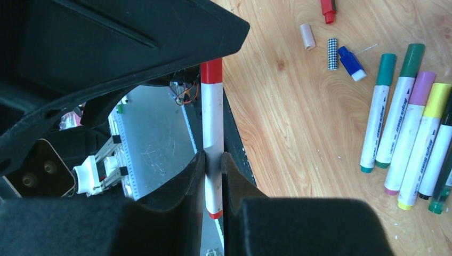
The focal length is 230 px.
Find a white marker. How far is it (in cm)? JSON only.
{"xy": [426, 77], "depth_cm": 20.4}
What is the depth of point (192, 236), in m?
0.081
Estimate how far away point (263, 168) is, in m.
0.355
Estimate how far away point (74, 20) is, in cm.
8.3
